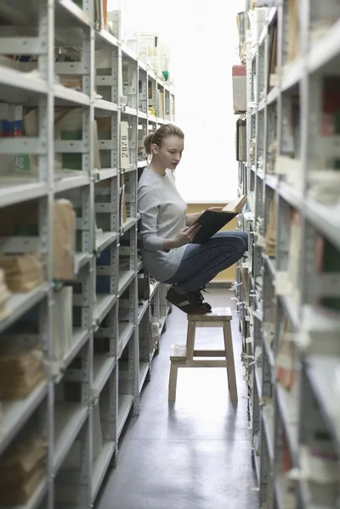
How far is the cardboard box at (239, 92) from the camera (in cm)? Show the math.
Opposite edges: (239, 64), (239, 114)
Real size ≈ 37.5 cm
Size in the image = 114 - 64 = 50 px
Focal length ≈ 740 px
Distance = focal length × real size / size in the image = 740 × 37.5 / 50 = 555.0 cm
